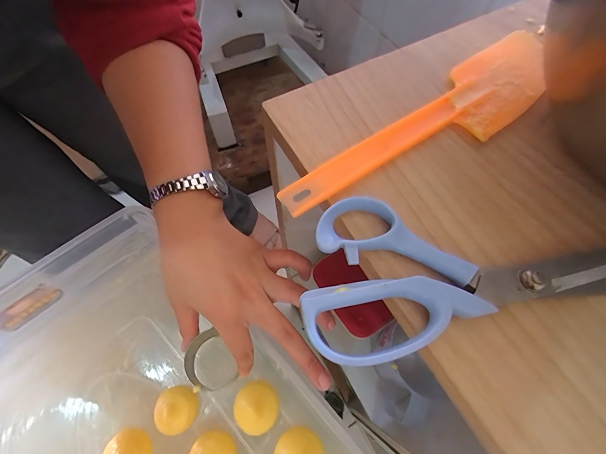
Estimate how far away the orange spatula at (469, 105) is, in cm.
19.3
